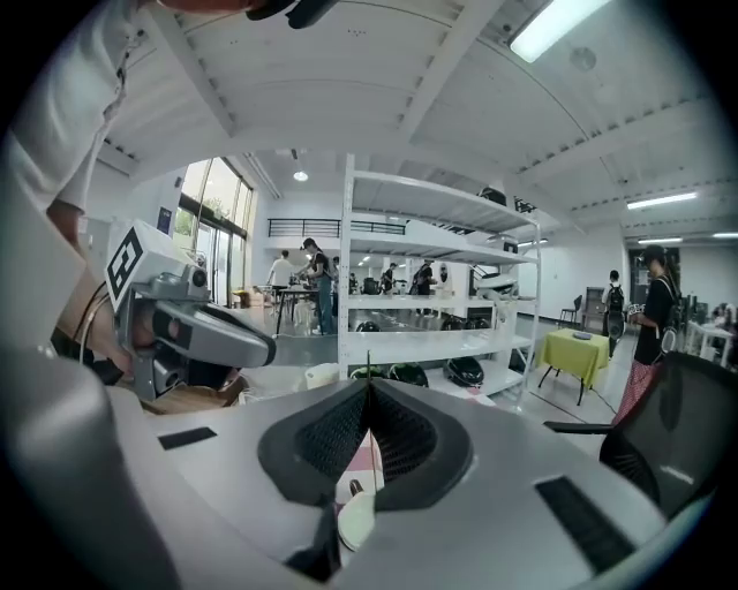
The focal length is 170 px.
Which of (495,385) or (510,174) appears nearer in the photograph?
(495,385)

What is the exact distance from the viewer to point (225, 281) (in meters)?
4.490

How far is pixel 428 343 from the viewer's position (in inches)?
55.35

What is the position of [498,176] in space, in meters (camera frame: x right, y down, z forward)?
(1.769, -1.625, 1.807)

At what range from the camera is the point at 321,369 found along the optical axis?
141.3 centimetres

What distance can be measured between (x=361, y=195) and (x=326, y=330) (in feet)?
7.258

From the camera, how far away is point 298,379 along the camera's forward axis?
156.6 centimetres

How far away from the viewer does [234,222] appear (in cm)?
465.6

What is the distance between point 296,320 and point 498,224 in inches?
152.20

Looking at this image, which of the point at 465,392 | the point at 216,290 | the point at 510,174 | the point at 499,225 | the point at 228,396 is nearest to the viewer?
the point at 465,392

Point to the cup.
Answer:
[355, 517]

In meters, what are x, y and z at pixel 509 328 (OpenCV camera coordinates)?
(1.745, 0.427, 1.836)

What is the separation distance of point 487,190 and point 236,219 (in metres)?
6.794

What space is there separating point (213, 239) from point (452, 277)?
6.580 metres

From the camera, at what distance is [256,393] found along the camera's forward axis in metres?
1.442

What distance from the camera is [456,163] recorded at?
66.16 inches

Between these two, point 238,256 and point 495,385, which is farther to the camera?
point 238,256

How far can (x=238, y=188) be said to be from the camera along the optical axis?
176.78 inches
